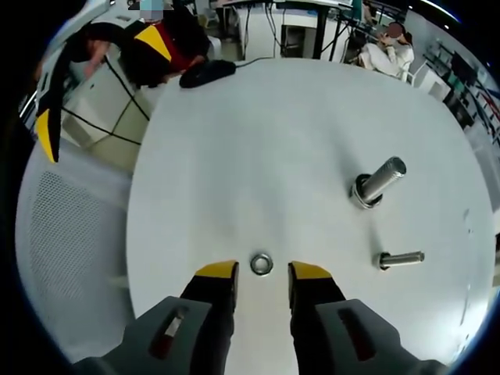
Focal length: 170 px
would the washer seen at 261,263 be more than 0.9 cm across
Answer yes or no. Yes
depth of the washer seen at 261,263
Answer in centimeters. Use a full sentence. The camera sees the washer seen at 261,263 at a depth of 13 cm.
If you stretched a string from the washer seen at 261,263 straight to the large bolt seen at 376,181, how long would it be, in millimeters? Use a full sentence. The direct distance between the washer seen at 261,263 and the large bolt seen at 376,181 works out to 121 mm.
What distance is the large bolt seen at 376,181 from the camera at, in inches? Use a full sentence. From the viewpoint of this photo, the large bolt seen at 376,181 is 4 in away.
